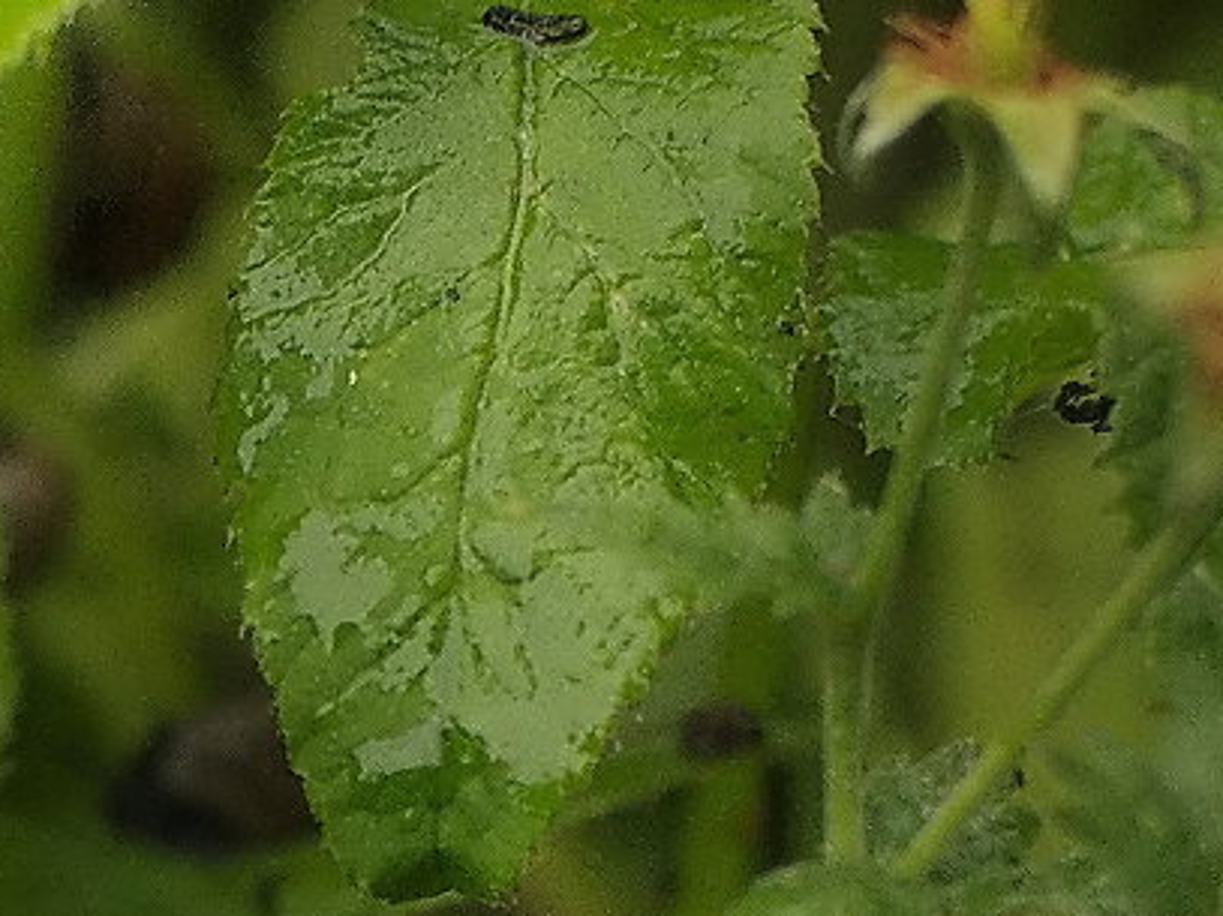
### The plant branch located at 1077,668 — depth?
242 millimeters.

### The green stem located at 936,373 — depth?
237 millimeters.

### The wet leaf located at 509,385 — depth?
263 millimeters.

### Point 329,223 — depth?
271 millimeters.

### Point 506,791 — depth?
253 millimeters.

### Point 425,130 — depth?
274 millimeters.

